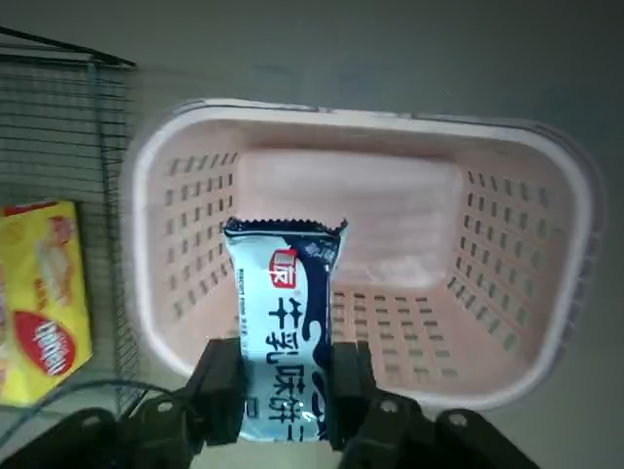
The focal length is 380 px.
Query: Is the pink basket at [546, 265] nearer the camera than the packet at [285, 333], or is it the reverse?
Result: packet
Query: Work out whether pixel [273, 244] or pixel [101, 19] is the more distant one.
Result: pixel [101, 19]
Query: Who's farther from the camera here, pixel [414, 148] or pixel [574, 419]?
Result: pixel [574, 419]
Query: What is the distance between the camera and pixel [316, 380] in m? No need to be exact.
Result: 0.13
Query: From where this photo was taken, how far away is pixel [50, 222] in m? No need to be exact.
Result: 0.39
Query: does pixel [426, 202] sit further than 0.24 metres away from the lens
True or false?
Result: True.
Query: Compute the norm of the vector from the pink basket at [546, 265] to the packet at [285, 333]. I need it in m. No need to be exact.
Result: 0.21
